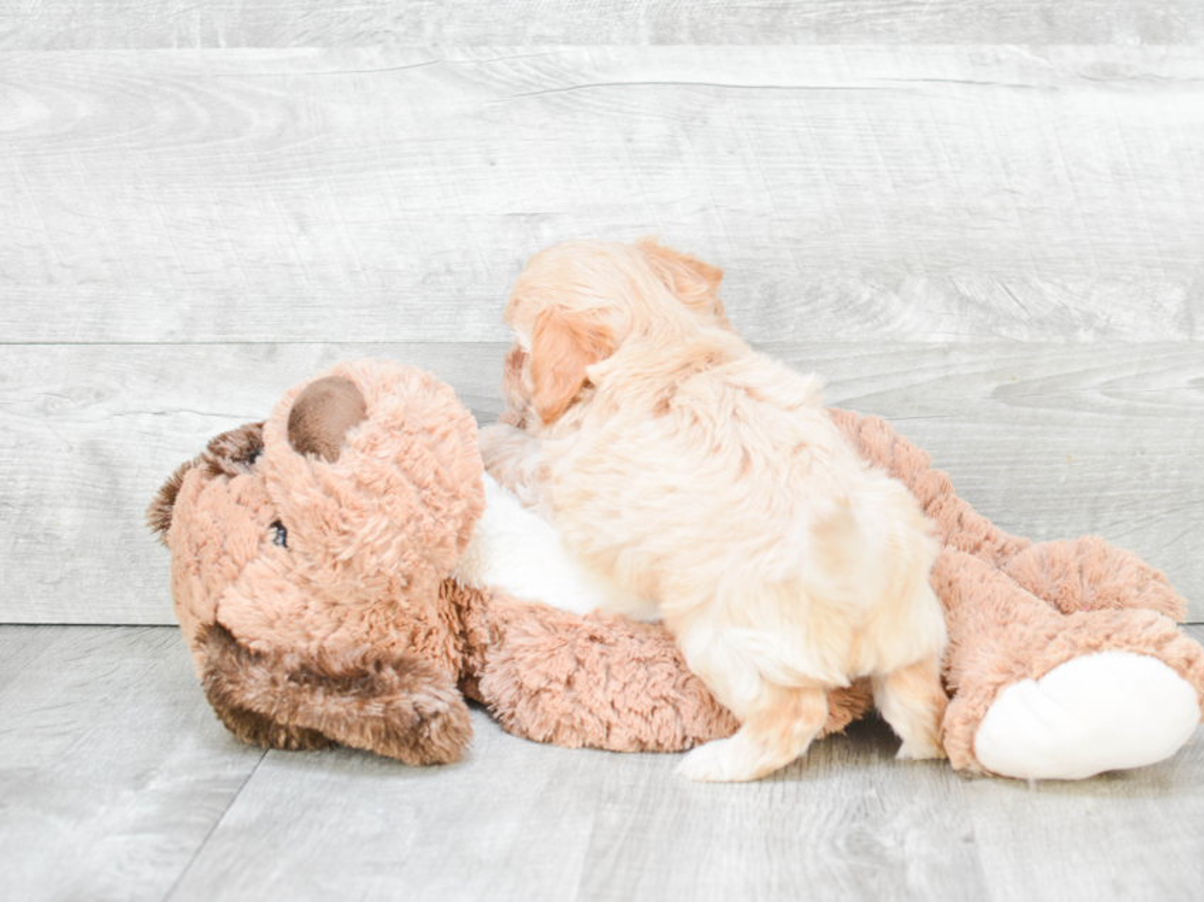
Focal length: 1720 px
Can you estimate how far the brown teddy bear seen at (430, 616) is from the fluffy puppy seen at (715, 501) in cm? 15.8 centimeters
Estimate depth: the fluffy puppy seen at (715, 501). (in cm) 73.6 centimeters
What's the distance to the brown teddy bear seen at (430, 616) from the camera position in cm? 80.2 centimeters
